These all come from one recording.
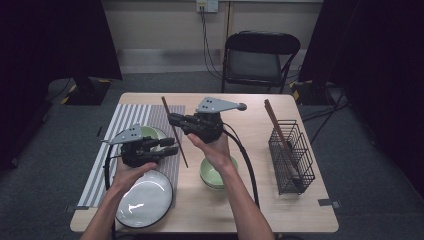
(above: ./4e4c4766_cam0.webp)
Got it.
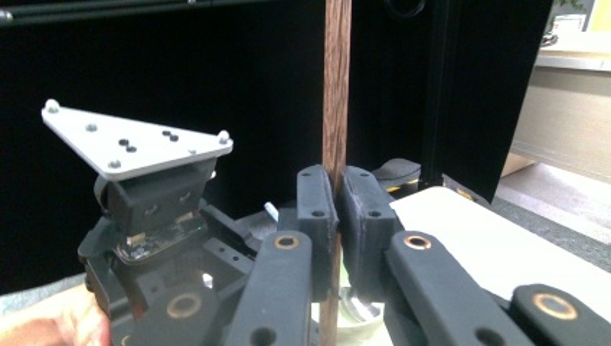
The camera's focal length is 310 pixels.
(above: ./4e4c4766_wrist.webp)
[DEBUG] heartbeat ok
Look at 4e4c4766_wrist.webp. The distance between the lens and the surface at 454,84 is 1.35 meters.
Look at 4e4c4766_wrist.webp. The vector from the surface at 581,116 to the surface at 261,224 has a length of 1.43 meters.
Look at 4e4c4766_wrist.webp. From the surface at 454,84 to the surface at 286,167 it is 0.84 meters.
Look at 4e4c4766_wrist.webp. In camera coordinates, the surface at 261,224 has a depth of 1.52 meters.
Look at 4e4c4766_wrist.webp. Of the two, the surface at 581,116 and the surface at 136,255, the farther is the surface at 581,116.
